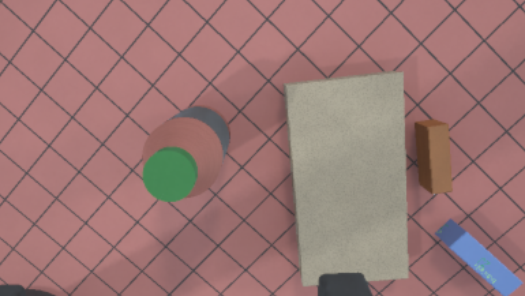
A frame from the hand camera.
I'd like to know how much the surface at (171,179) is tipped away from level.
about 0°
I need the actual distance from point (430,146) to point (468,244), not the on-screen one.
about 90 mm
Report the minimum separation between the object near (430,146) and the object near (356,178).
about 18 mm
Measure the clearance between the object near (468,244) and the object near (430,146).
about 36 mm
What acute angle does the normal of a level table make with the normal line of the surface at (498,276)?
about 0°
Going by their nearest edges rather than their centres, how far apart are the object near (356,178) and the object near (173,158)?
about 49 mm
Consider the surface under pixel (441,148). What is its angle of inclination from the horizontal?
about 0°
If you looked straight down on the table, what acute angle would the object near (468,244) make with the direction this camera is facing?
about 45°
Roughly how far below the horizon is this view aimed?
about 79°
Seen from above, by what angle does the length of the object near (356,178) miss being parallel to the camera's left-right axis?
about 84°
